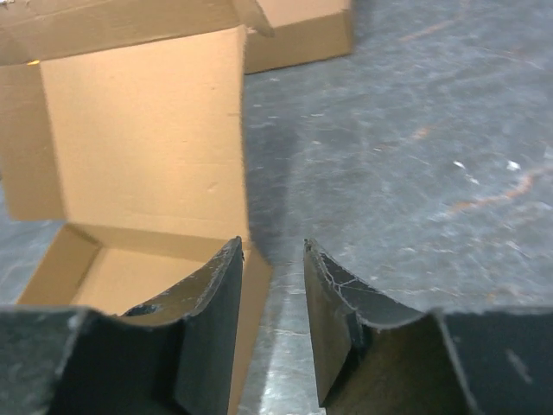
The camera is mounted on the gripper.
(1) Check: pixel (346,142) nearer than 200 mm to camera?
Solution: No
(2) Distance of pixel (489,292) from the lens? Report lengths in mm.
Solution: 283 mm
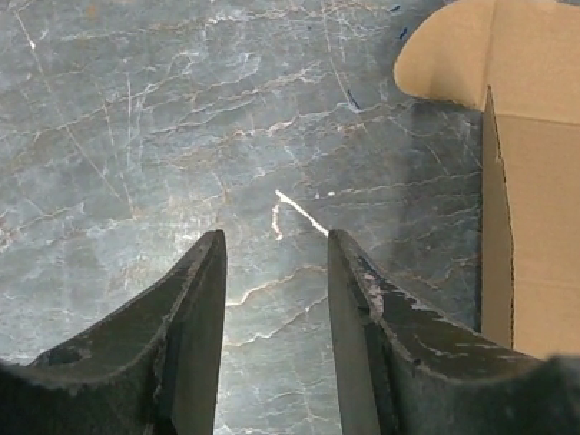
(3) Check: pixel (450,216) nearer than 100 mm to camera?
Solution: No
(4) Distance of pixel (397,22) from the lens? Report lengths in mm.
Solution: 281 mm
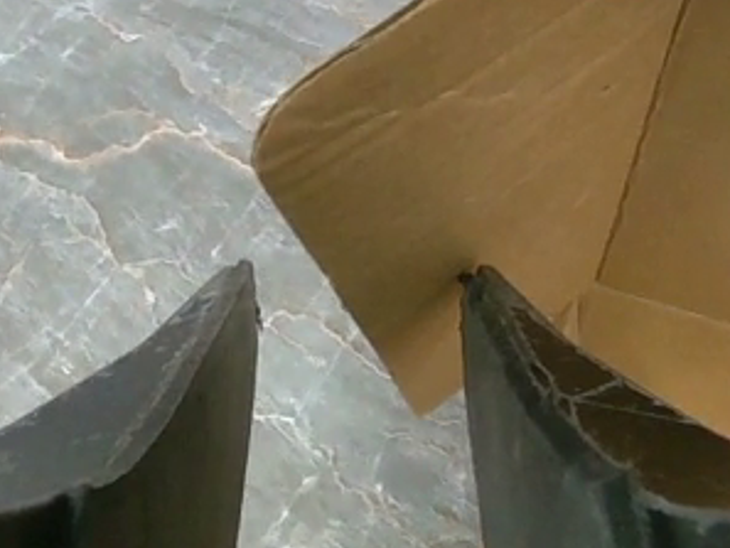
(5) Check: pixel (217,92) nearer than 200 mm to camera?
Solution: No
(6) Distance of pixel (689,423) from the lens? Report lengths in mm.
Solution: 89 mm
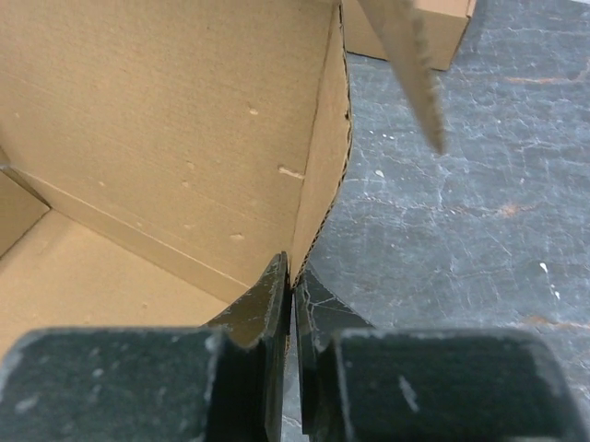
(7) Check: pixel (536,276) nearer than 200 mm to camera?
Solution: No
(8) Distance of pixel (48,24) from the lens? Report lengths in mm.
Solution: 148 mm
